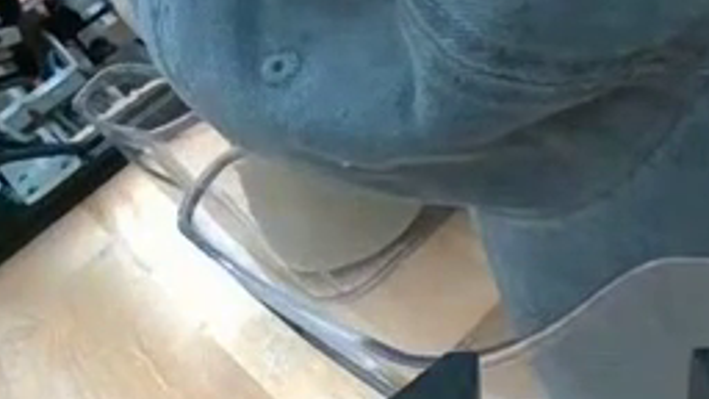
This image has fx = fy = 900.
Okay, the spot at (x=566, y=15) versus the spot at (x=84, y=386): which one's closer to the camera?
spot at (x=566, y=15)
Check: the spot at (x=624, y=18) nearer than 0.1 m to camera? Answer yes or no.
No
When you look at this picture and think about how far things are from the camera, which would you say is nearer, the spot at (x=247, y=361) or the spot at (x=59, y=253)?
spot at (x=247, y=361)
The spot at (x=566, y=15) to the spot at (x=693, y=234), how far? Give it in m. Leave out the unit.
0.068
